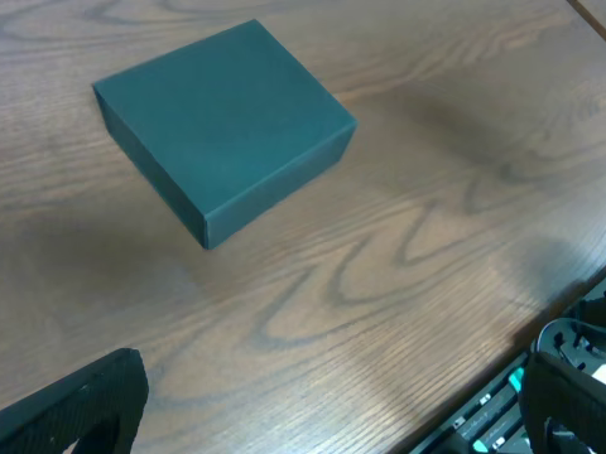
[request] closer one? pixel (82, 146) / pixel (109, 407)
[reply] pixel (109, 407)
[request] Could you tell me how far apart pixel (100, 433) and pixel (58, 250) really are in centimetres?
[reply] 38.5
[request] How far into the scene is pixel (255, 291), counting from the camera in centimetres?
[reply] 43.6
[request] How much further from the camera does pixel (5, 392) appear to be than pixel (100, 433) in centimetres?
[reply] 27.4
[request] Tell me the distance between the camera and pixel (58, 250). Report lengths in centimetres.
[reply] 41.5
[request] What is the distance between the camera and pixel (53, 174) in centimetres?
[reply] 44.6
[request] Compute the norm of the vector from pixel (5, 392) to pixel (53, 174). Report lengths in centimetres.
[reply] 21.3
